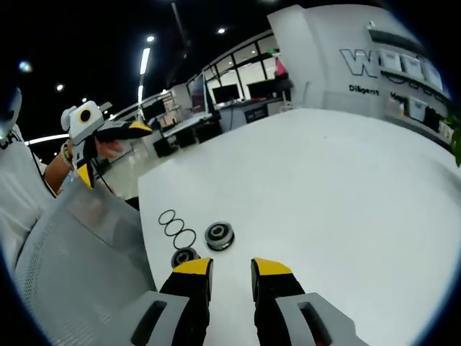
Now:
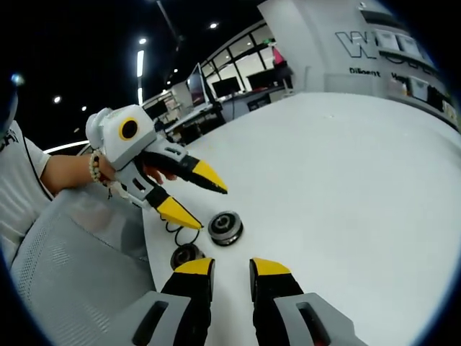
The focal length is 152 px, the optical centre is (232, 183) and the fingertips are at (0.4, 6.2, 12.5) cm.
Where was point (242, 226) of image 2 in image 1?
[233, 235]
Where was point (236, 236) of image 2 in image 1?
[229, 243]
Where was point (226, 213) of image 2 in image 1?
[220, 223]
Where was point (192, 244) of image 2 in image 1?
[190, 248]
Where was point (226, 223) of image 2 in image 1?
[220, 231]
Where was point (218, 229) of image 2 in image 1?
[213, 236]
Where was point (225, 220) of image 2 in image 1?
[219, 230]
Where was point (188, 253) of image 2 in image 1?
[187, 255]
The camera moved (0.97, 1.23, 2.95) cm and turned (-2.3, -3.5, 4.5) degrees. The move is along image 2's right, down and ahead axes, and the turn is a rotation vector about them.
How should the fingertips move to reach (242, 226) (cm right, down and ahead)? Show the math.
Match in image 1: (233, 235)
Lens distortion: small
With the camera's turn undone = (233, 235) rotated by (2.3, 3.5, -4.5) degrees = (246, 228)
Parallax in x = 246 - 242 = 4 px, too small to triangulate
Depth by eye ≈ 17.7 cm
Right of the camera = (x - centre x) × depth / focal length = (242 - 232) × 17.7 / 152 = 1.2 cm
Down from the camera = (y - centre y) × depth / focal length = (226 - 183) × 17.7 / 152 = 5.0 cm
From the fingertips = (right, down, depth) - fingertips = (1.2, 5.0, 17.7) - (0.4, 6.2, 12.5) = (0.8, -1.2, 5.2) cm
Between the fingers? no
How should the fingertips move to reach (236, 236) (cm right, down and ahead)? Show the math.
Match in image 1: (229, 243)
Lens distortion: small
With the camera's turn undone = (229, 243) rotated by (2.3, 3.5, -4.5) degrees = (243, 236)
Parallax in x = 243 - 236 = 7 px, too small to triangulate
Depth by eye ≈ 16.8 cm
Right of the camera ≈ 0.5 cm
Down from the camera ≈ 6.0 cm
From the fingertips = (right, down, depth) - fingertips = (0.5, 6.0, 16.8) - (0.4, 6.2, 12.5) = (0.1, -0.2, 4.3) cm
Between the fingers? no
